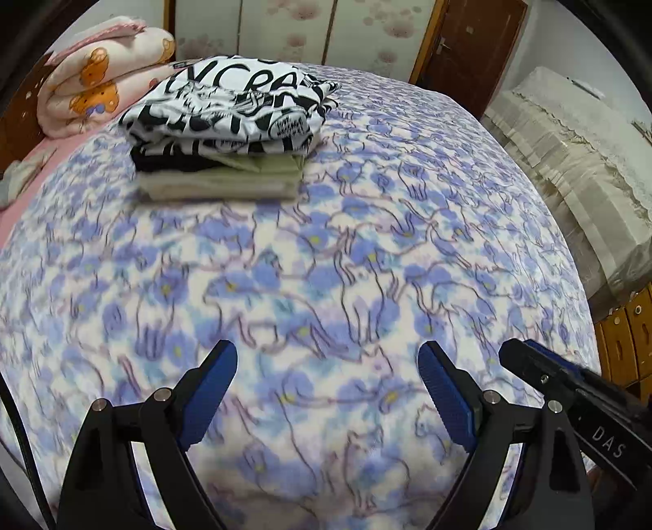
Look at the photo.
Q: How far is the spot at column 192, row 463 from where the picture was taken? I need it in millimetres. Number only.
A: 162
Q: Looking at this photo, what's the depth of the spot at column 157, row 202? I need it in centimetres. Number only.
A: 32.8
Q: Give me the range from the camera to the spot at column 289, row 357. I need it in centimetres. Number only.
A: 23.8
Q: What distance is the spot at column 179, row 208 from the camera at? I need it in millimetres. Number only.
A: 326
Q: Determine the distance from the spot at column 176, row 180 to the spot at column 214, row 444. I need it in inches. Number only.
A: 13.7
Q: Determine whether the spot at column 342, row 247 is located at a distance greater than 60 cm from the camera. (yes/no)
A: No
